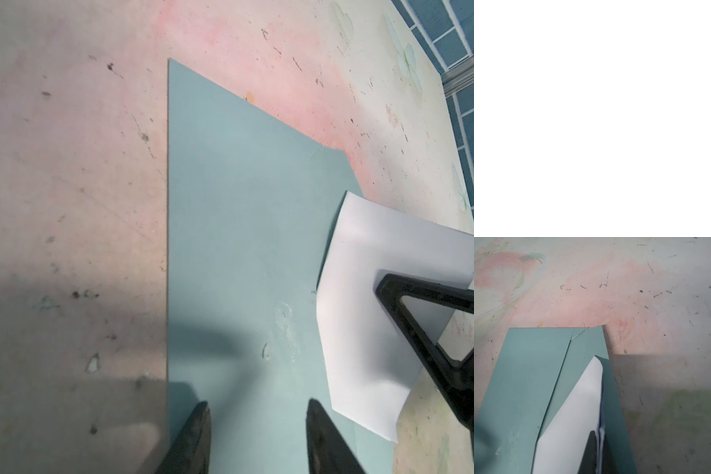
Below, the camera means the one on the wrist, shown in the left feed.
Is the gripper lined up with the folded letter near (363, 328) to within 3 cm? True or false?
false
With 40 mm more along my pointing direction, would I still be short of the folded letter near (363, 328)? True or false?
true
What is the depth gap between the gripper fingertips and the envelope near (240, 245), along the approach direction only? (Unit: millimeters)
Roughly 53 mm.
